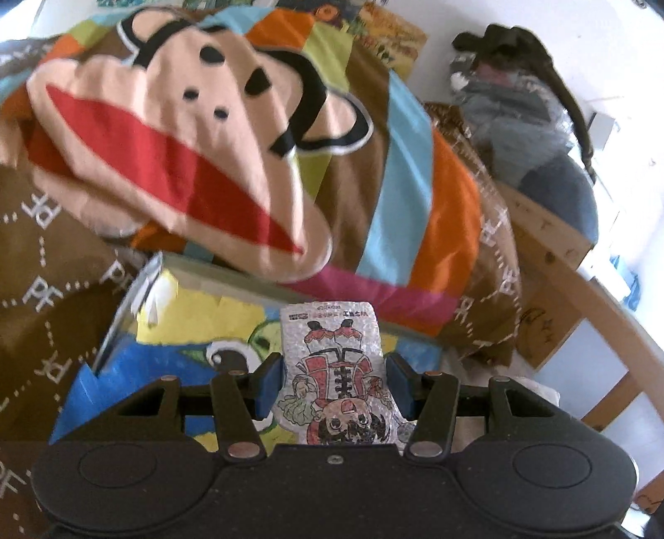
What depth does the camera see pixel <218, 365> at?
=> ~250 mm.
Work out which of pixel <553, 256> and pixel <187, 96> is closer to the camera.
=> Pixel <187, 96>.
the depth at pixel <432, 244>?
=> ~332 mm.
